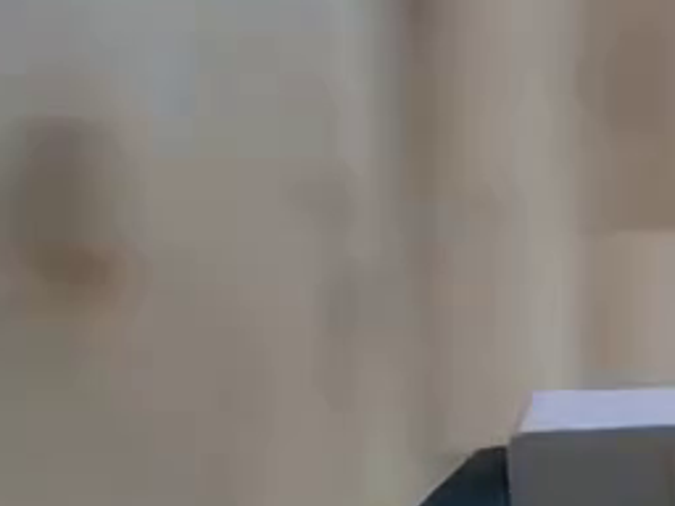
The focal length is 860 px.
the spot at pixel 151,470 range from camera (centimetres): 17.7
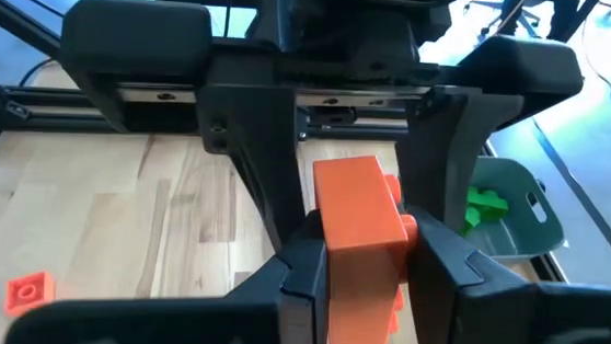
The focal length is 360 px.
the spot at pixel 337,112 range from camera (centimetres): 16.2
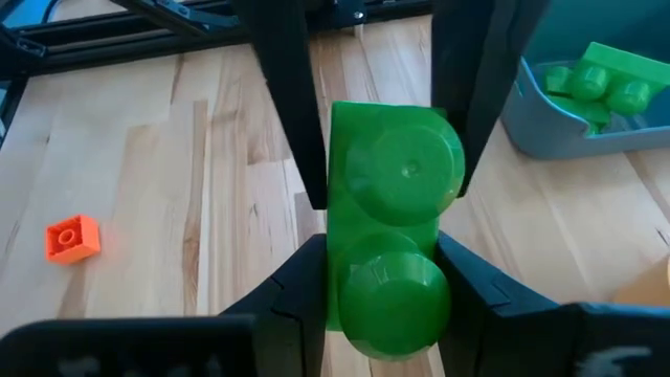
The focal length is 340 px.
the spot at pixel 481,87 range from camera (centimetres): 9.0
